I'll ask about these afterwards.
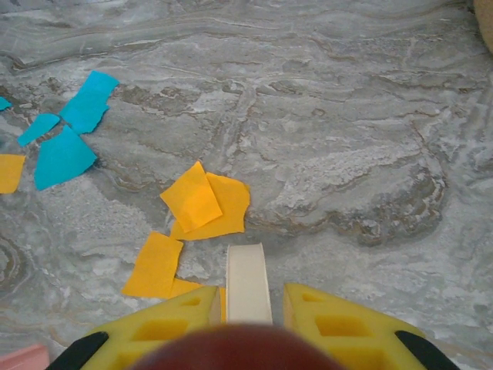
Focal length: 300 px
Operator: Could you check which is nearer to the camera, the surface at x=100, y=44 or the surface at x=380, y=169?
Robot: surface at x=380, y=169
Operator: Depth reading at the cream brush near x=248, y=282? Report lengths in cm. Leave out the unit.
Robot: 9.8
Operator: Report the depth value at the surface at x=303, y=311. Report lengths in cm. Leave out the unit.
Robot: 7.2
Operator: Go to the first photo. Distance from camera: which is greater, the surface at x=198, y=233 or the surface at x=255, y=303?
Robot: surface at x=198, y=233
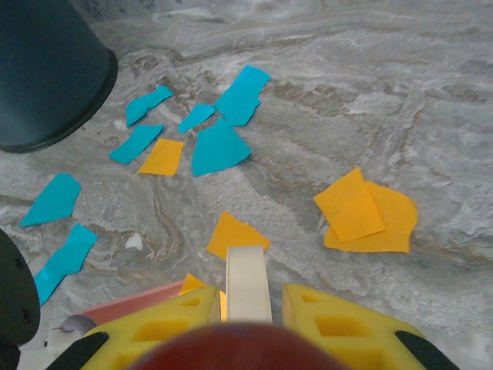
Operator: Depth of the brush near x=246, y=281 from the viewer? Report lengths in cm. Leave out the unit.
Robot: 16.0
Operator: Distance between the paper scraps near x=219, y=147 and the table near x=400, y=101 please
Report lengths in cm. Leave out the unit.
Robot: 19.9
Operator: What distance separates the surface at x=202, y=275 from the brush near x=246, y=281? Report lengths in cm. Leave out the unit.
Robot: 12.9
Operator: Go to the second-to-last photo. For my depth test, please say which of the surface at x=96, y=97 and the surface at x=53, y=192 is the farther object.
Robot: surface at x=96, y=97
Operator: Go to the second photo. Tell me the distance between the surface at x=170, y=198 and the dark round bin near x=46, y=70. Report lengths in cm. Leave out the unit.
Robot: 23.5
